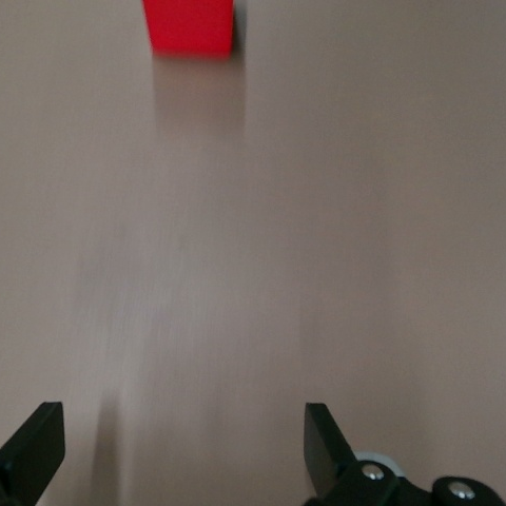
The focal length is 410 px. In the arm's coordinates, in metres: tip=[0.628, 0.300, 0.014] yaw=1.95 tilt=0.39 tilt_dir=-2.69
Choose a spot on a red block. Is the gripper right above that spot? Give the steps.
Red block: pixel (185, 26)
Where the gripper would land: (189, 409)
Gap right in the picture: about -0.001 m
Gap up in the picture: about 0.206 m
Picture right, in the arm's axes = (cos(yaw), sin(yaw)) = (cos(1.95), sin(1.95)) = (-0.370, 0.929)
Picture up, in the arm's axes = (-sin(yaw), cos(yaw)) = (-0.929, -0.370)
Move = gap right * picture right + gap up * picture up = -0.001 * (-0.370, 0.929) + 0.206 * (-0.929, -0.370) = (-0.191, -0.077) m
Goal = tip + move = (0.628, 0.300) + (-0.191, -0.077) = (0.437, 0.223) m
Length of the move = sqrt((-0.191)^2 + (-0.077)^2) = 0.206 m
Lined up (within 0.02 m)? 0.206 >= 0.02, so no
